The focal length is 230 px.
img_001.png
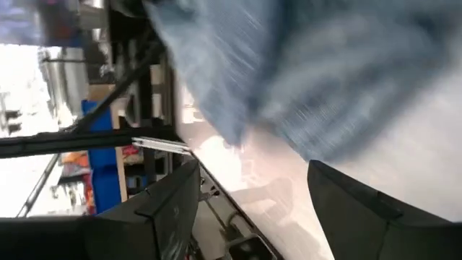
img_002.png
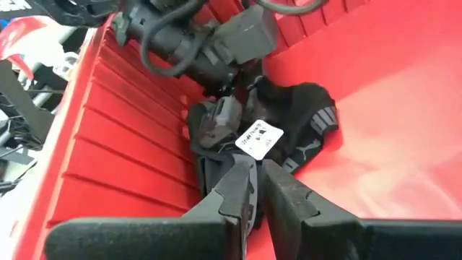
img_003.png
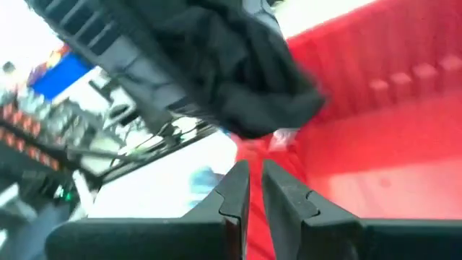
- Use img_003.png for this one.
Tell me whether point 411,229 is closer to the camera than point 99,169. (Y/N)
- Y
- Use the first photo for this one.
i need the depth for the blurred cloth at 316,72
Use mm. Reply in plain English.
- Its depth is about 171 millimetres.
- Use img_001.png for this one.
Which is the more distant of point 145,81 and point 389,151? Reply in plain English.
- Point 145,81 is more distant.
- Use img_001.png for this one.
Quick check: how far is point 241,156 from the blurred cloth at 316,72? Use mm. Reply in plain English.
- It's about 169 millimetres.
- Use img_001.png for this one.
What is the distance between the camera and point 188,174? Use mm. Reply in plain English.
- I'd estimate 86 millimetres.
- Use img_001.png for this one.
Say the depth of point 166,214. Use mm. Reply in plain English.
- The depth is 63 millimetres.
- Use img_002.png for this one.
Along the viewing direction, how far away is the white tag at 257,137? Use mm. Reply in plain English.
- 250 millimetres from the camera.
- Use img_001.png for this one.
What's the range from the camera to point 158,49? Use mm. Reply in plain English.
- 532 millimetres from the camera.
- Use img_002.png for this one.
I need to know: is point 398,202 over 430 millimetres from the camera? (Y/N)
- N
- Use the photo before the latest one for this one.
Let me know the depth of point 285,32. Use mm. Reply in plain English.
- Looks like 375 millimetres.
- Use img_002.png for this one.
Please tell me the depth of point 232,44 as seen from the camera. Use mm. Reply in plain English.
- About 239 millimetres.
